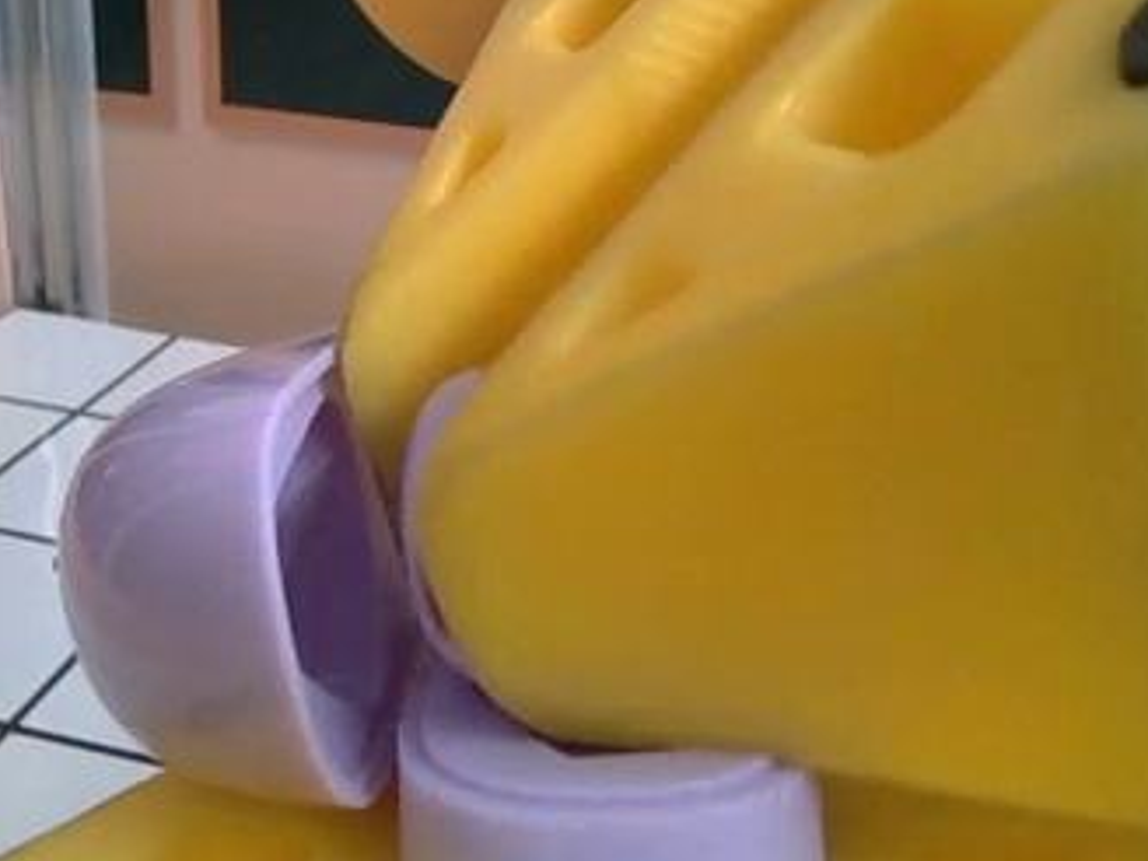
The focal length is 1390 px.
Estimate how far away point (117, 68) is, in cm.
78.0
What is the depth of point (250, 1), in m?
0.750
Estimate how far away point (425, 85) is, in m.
0.744
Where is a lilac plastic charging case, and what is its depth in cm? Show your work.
Location: (236, 600)
Edge pixels: (174, 383), (293, 800)
Apparent size = √((293 - 174)² + (800 - 383)²) = 434 px
Physical size ≈ 2.1 cm
Depth = focal length × physical size / apparent size = 1390 × 2.1 / 434 = 6.7 cm
